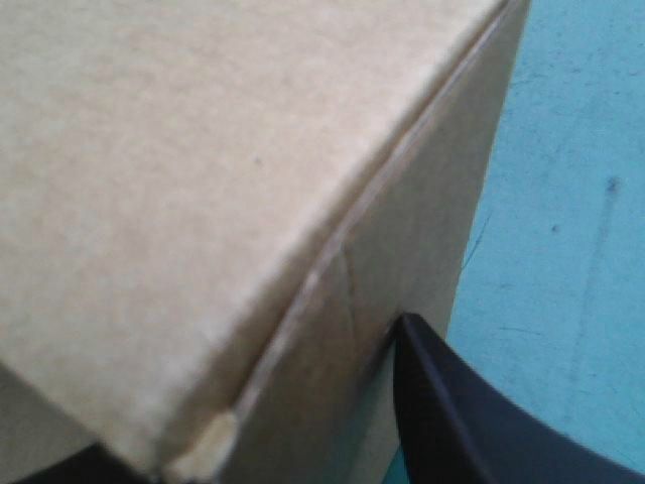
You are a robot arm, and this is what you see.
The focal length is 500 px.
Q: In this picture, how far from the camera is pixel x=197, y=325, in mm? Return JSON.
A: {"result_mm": 55}
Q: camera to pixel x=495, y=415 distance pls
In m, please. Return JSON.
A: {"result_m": 0.076}
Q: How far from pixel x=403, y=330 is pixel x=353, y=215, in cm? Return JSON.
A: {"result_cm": 5.0}
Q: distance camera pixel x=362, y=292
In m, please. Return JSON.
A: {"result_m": 0.081}
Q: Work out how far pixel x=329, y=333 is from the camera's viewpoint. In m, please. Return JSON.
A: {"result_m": 0.074}
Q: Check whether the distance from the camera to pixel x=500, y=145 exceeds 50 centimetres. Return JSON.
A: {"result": false}
